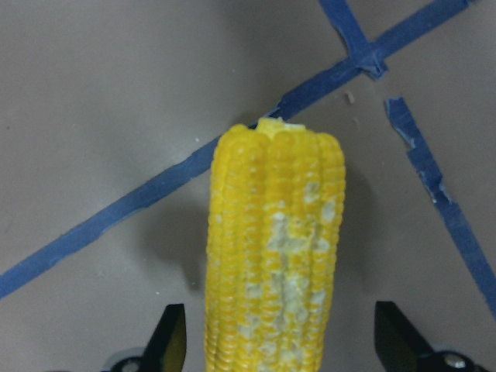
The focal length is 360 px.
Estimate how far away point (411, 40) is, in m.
0.156
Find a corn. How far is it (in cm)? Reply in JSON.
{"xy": [277, 190], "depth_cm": 12.0}
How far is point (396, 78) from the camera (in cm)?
15.9
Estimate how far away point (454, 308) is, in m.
0.179
